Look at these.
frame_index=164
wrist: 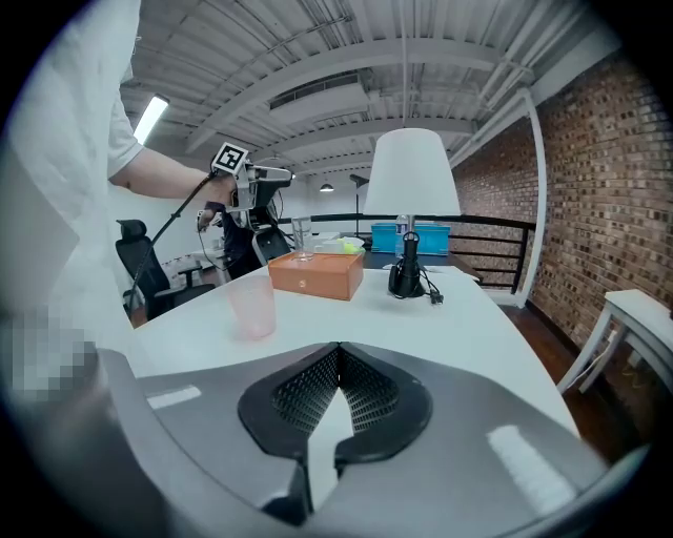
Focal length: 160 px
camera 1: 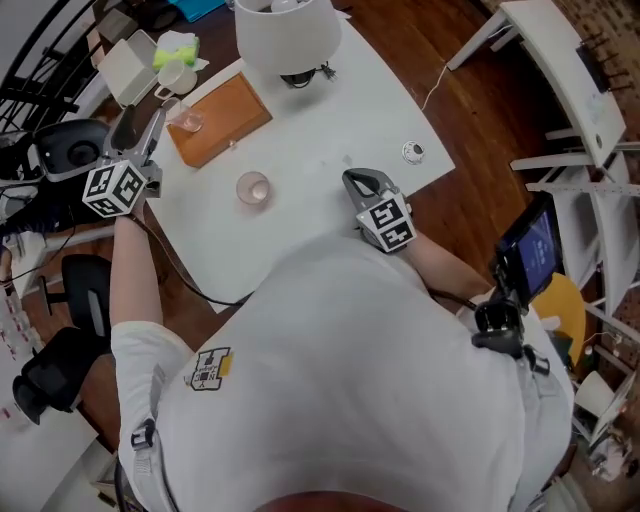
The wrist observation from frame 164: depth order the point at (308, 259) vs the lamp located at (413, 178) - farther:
the point at (308, 259)
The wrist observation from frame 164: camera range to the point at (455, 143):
300.4 centimeters
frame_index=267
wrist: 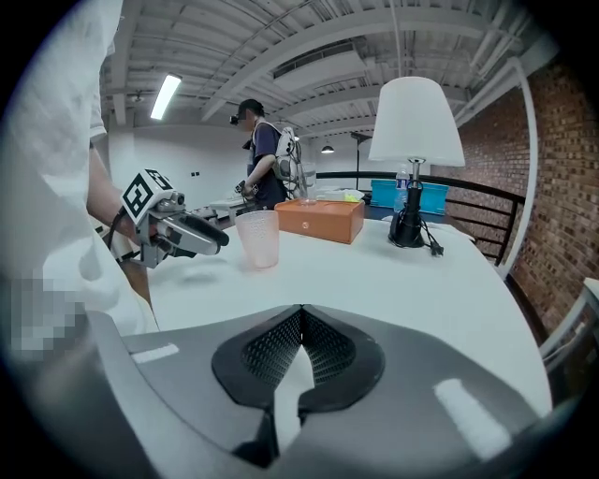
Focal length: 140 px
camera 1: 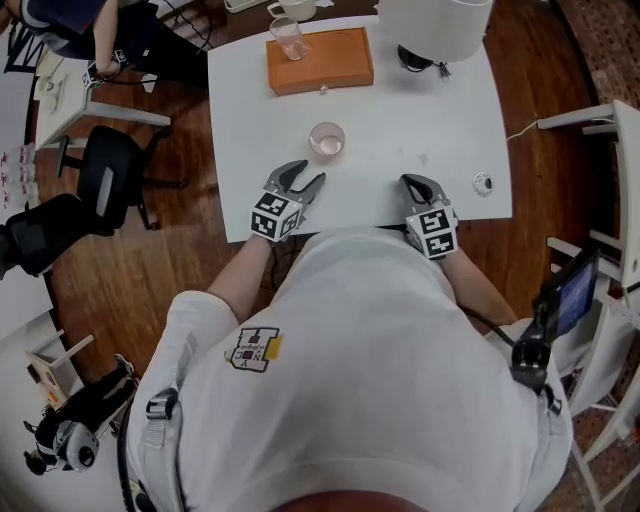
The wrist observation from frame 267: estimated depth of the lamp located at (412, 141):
17.3 centimeters
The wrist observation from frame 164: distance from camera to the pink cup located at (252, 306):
22.4 centimeters
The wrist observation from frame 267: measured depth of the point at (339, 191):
63.3 centimeters
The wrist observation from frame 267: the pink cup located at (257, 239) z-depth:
22.5 centimeters
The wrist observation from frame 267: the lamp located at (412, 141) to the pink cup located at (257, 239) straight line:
30.8 centimeters
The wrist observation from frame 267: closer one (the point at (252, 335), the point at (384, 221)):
the point at (252, 335)
